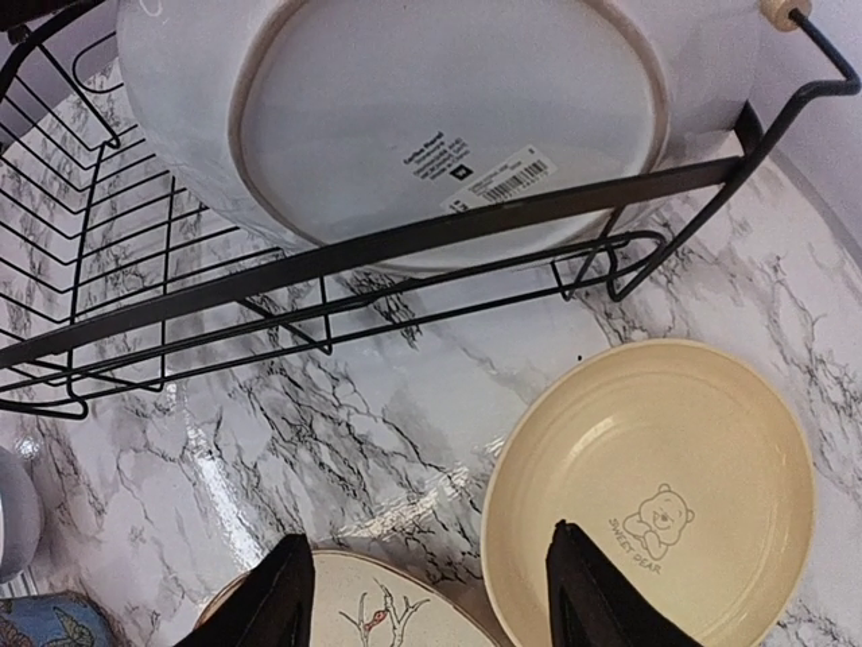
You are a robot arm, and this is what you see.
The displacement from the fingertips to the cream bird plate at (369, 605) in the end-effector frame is 3.0 centimetres to the left, 14.9 centimetres down and 6.6 centimetres forward.
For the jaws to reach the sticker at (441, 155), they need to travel 0.4 centimetres to the right, 7.3 centimetres up and 7.6 centimetres forward.
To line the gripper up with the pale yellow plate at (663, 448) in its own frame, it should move 13.5 centimetres to the right and 8.0 centimetres down.
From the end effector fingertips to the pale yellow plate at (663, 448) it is 19.4 centimetres.
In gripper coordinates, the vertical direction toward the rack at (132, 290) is down.
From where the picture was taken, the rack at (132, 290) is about 32.0 centimetres away.
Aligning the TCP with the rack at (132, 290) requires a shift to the left.
